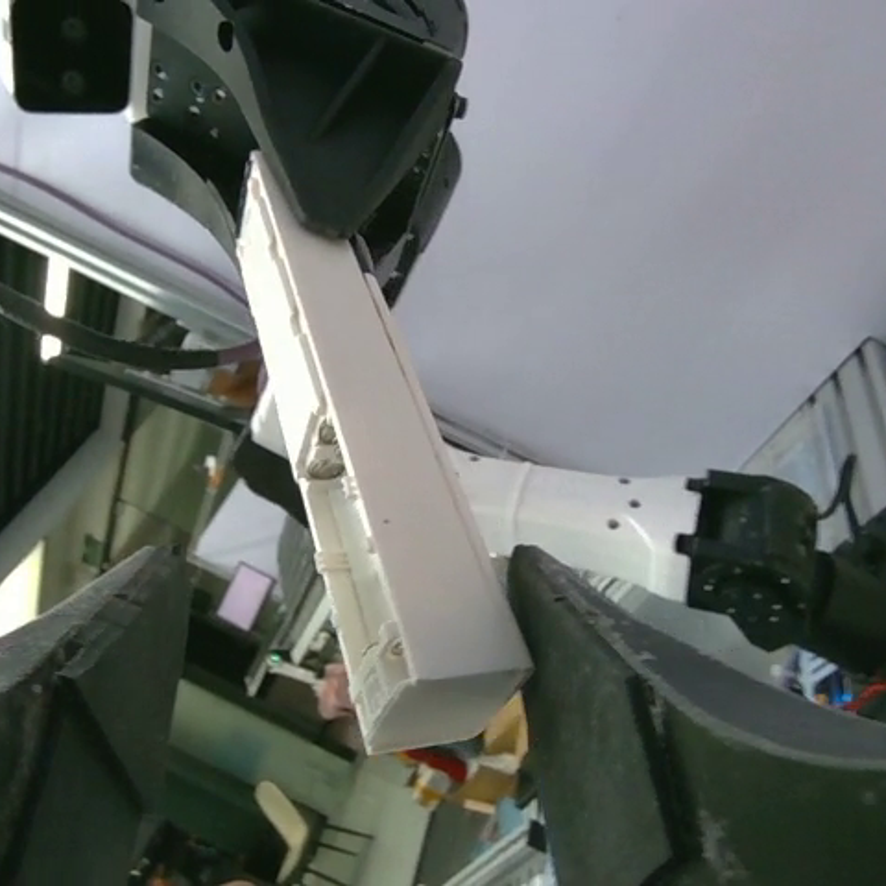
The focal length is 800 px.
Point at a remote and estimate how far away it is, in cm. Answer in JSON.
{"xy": [375, 480], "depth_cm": 14.4}
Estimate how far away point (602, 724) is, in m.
0.092
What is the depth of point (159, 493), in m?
3.972
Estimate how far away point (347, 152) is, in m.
0.208
